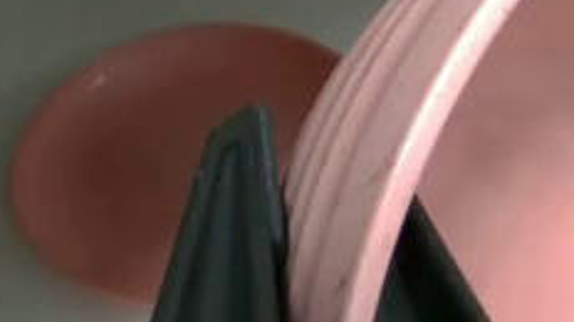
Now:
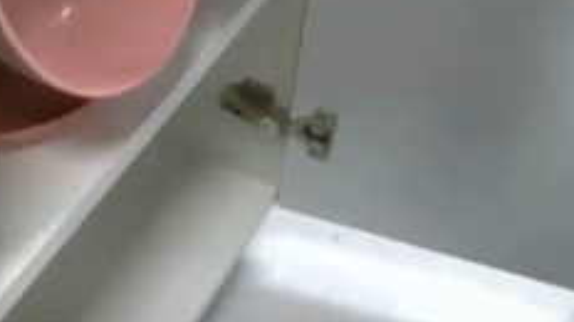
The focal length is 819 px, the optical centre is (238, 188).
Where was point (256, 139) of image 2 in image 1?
hidden
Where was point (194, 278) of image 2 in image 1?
out of view
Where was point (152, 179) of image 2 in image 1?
hidden
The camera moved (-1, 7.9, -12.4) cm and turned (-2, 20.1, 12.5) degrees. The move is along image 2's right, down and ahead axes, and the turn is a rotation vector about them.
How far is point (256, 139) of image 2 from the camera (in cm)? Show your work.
Match in image 1: hidden, so can't triangulate
Estimated depth ~ 75.2 cm
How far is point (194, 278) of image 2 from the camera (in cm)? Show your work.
Match in image 1: out of view, so can't triangulate
Estimated depth ~ 73.4 cm
